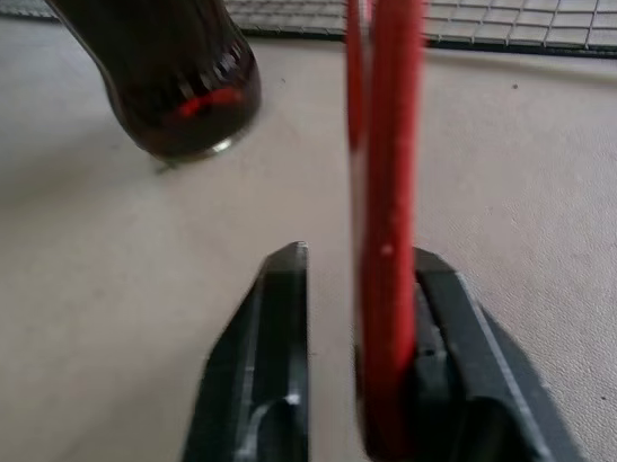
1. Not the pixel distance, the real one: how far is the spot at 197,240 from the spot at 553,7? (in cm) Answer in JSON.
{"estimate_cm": 16.8}
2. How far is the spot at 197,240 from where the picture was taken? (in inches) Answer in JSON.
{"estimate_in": 5.7}
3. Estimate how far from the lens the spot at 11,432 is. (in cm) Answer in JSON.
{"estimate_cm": 11.5}
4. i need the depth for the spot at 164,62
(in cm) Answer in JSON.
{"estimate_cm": 14.5}
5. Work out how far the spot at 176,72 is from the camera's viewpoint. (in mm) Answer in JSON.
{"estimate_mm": 148}
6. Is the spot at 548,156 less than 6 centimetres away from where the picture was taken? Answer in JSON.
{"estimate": false}
